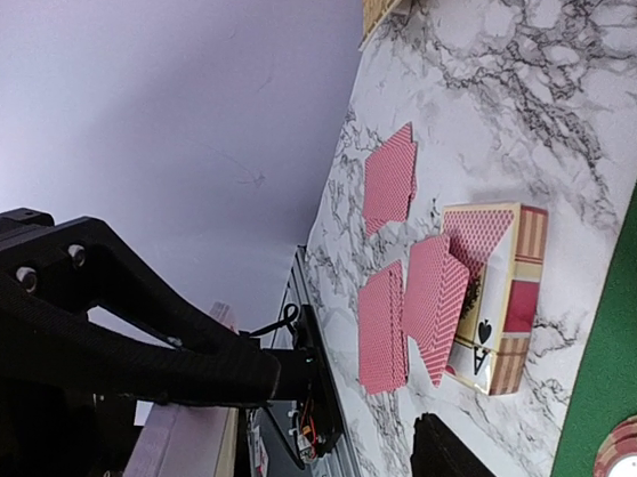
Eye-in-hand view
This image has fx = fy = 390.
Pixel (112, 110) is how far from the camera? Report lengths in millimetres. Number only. 445
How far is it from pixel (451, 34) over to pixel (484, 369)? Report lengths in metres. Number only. 0.232
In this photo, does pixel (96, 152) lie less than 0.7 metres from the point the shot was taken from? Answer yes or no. yes
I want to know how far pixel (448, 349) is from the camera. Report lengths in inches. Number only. 7.0
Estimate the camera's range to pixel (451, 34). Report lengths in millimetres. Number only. 256
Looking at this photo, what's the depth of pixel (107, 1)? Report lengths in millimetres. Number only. 370
